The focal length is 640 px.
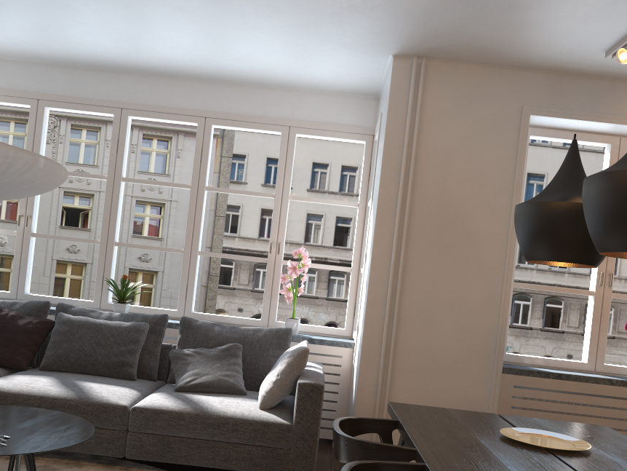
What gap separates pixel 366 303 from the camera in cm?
426

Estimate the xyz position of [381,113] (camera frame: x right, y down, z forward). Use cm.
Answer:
(50, -89, 482)

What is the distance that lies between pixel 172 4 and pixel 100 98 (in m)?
1.68

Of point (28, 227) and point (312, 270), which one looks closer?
point (28, 227)

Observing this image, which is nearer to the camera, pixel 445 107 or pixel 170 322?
pixel 445 107

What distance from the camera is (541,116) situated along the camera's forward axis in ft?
14.2

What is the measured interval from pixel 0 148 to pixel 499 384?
3.24 metres

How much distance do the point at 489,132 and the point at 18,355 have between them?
11.5 ft

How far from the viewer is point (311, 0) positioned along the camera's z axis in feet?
12.1

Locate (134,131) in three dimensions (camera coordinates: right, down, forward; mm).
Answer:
(-16943, -9770, 61594)

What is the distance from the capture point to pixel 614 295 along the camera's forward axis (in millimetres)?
4497

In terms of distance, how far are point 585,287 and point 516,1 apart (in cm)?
4915

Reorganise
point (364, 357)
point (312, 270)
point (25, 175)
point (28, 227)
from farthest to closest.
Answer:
point (312, 270) > point (28, 227) > point (364, 357) > point (25, 175)

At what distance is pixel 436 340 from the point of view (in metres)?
4.24

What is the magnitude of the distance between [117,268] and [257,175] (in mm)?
15786

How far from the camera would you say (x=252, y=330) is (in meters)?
4.61

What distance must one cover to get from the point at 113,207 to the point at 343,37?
2.36 m

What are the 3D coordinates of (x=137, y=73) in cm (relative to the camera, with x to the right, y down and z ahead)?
(-143, -132, 536)

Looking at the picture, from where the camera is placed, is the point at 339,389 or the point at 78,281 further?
the point at 78,281

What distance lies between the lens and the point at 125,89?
17.6 ft

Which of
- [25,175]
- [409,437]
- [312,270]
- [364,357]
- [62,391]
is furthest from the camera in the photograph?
[312,270]

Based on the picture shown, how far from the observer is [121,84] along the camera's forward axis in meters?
5.36

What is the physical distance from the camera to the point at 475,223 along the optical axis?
4297 mm
